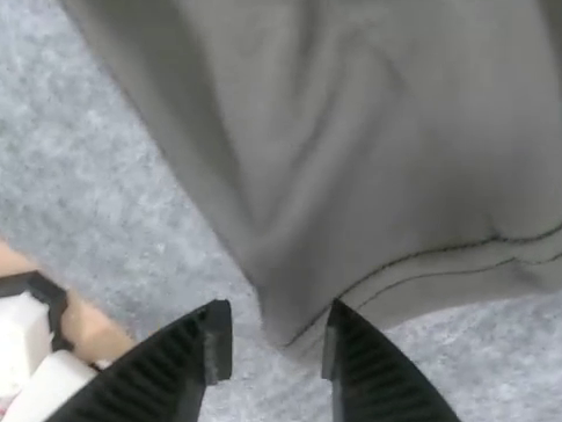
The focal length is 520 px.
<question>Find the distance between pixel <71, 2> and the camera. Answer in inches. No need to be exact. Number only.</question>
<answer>5</answer>
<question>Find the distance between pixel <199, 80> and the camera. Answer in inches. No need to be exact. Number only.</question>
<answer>5</answer>
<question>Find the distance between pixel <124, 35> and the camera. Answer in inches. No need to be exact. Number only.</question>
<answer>5</answer>
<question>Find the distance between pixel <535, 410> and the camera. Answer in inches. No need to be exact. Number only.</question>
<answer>6</answer>
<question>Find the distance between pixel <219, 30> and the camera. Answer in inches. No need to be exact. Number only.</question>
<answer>5</answer>
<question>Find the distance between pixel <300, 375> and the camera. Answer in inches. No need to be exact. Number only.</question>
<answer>7</answer>
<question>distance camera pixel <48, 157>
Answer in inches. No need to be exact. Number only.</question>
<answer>6</answer>
